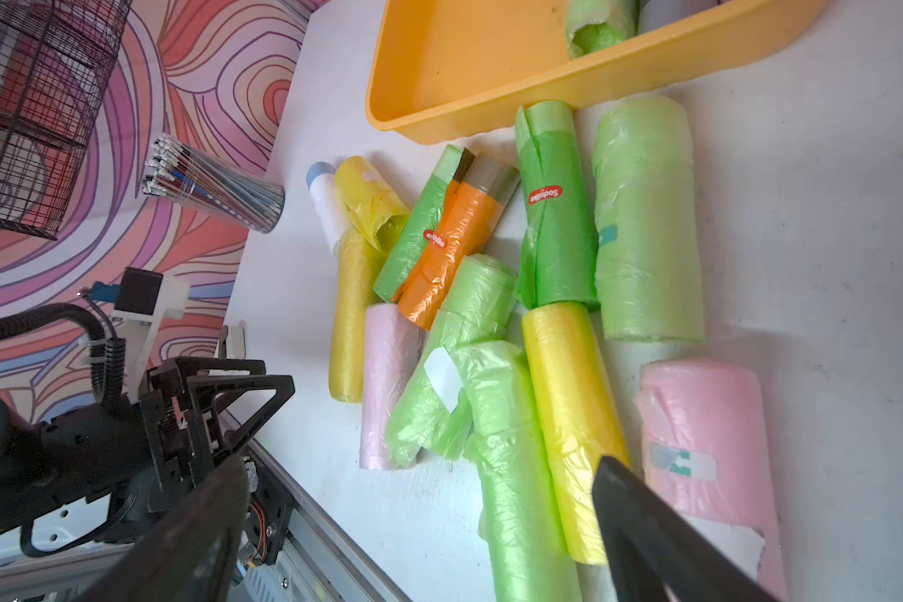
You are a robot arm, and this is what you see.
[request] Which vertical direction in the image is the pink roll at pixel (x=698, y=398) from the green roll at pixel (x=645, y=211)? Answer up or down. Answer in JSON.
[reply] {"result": "down"}
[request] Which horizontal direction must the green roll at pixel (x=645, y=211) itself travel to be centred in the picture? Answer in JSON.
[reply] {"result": "left"}
